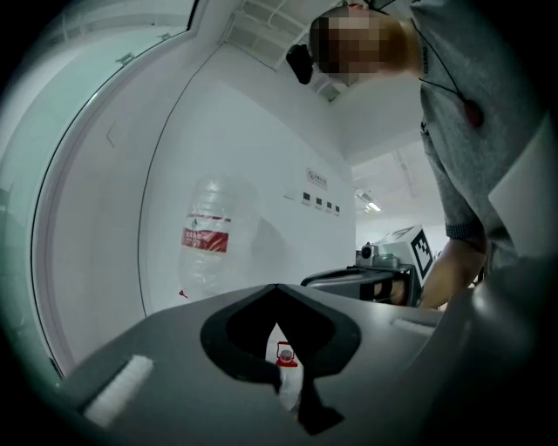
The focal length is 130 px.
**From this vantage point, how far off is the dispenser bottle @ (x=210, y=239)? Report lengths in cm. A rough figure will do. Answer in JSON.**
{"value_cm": 35}

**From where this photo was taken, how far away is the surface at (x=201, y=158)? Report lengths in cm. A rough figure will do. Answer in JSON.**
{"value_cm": 57}

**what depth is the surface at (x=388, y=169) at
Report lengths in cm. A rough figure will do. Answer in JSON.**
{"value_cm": 298}

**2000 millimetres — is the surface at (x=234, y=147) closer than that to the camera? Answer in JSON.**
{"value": true}

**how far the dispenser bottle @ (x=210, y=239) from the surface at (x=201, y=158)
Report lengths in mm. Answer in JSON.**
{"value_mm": 468}

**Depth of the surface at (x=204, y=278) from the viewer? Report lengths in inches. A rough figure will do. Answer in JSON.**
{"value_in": 13}

